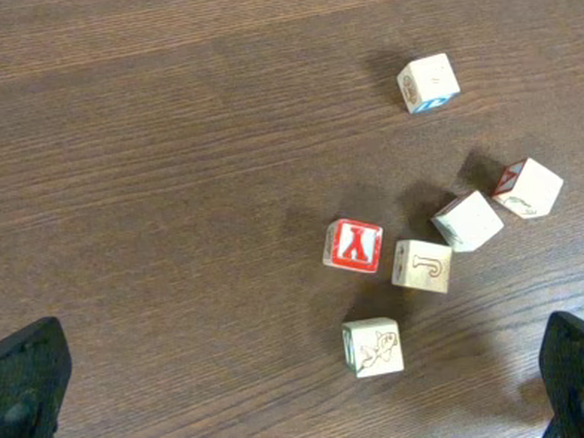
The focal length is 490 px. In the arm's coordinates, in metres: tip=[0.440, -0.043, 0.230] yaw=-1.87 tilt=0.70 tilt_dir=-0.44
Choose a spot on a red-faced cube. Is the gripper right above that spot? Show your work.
Red-faced cube: at (355, 237)
Spot straight below the gripper: (264, 300)
Error right in the picture ≈ 0.056 m
Error up in the picture ≈ 0.041 m
Picture right, in the arm's axes = (cos(yaw), sin(yaw)) = (cos(-1.87), sin(-1.87)) = (-0.295, -0.956)
Picture up, in the arm's axes = (-sin(yaw), cos(yaw)) = (0.956, -0.295)
Move = error right × picture right + error up × picture up = 0.056 × (-0.295, -0.956) + 0.041 × (0.956, -0.295) = (0.023, -0.066) m
Goal = tip + move = (0.440, -0.043) + (0.023, -0.066) = (0.463, -0.109) m
Length of the move = √(0.023² + (-0.066)²) = 0.070 m
Lined up (within 0.02 m)? 0.070 ≥ 0.02, so no
